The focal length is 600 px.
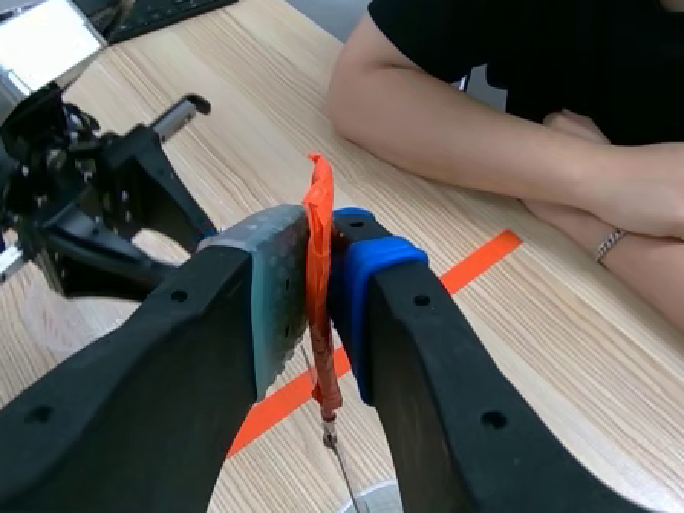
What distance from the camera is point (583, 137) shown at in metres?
0.524

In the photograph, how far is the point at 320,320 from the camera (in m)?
0.125

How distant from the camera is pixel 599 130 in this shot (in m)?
0.537

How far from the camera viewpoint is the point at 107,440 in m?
0.068

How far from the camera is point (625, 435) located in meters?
0.423

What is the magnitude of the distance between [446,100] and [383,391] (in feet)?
1.492

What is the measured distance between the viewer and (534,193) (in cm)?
50.6

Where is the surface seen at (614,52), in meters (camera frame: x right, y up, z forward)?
(0.229, 0.171, 0.479)

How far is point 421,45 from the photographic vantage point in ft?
1.736

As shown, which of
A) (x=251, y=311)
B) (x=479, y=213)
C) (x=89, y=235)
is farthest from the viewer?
(x=479, y=213)

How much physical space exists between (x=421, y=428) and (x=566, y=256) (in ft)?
1.570

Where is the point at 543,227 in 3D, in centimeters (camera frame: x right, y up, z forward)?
(18.4, 2.6, 53.6)

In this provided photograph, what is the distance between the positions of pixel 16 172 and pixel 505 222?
399 millimetres

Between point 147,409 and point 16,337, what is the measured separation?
1.564 ft

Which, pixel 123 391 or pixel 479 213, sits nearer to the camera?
pixel 123 391

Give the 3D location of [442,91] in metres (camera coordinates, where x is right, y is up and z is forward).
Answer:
(0.090, 0.147, 0.523)

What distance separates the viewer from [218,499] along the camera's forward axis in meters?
0.409

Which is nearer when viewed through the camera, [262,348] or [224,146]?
[262,348]

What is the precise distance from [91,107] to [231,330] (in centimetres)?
64.1

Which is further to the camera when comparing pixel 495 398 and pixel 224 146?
pixel 224 146

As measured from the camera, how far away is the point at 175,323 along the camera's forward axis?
0.082m

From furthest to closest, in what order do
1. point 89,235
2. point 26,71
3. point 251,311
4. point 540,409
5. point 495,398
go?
point 540,409 > point 89,235 > point 26,71 > point 251,311 > point 495,398

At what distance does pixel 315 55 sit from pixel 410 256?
64.9 cm
